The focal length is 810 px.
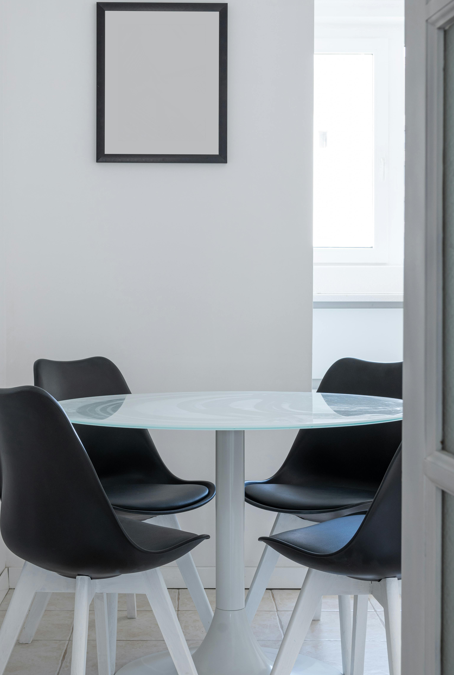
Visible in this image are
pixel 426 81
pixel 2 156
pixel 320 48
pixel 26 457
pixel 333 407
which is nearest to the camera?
pixel 426 81

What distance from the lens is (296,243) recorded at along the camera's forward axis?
309 cm

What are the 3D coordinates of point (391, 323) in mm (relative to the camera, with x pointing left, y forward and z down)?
(-720, 3593, -65)

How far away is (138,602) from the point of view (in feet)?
10.1

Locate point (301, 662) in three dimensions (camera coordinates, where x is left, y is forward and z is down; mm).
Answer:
(-215, 2417, 941)

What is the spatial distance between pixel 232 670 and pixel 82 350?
1.31m

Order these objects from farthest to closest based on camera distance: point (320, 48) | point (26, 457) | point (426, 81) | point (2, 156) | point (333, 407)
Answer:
point (320, 48)
point (2, 156)
point (333, 407)
point (26, 457)
point (426, 81)

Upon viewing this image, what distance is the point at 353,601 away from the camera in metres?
2.47

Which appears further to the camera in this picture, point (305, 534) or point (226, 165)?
point (226, 165)

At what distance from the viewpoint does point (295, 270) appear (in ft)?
10.1

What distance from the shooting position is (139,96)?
302 cm

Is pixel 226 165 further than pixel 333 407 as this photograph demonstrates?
Yes

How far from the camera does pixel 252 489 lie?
258 cm

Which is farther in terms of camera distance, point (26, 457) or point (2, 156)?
point (2, 156)

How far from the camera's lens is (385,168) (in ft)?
12.3

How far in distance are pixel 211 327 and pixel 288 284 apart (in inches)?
13.3

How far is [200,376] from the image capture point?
3093 millimetres

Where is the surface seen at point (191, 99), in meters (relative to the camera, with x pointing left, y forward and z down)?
(0.13, 3.03, -0.90)

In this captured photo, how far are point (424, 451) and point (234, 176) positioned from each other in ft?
7.52

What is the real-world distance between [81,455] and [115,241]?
56.7 inches

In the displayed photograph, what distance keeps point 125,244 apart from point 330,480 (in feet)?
3.77

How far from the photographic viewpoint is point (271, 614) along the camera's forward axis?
288cm

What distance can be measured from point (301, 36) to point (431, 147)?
237 cm
